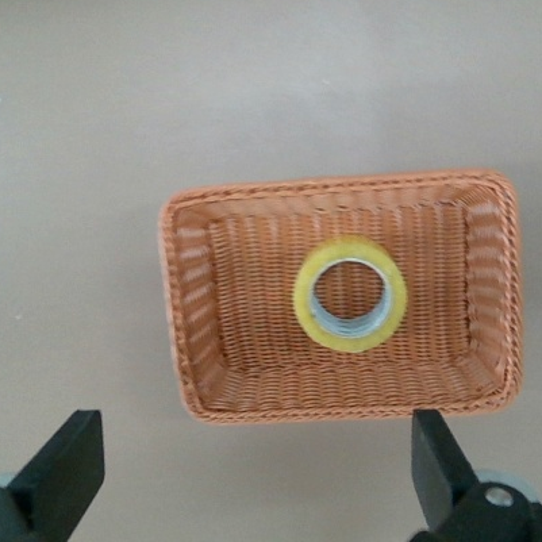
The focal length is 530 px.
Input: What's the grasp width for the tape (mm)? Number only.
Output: 116
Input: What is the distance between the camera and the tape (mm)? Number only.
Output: 545
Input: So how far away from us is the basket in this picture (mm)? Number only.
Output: 518
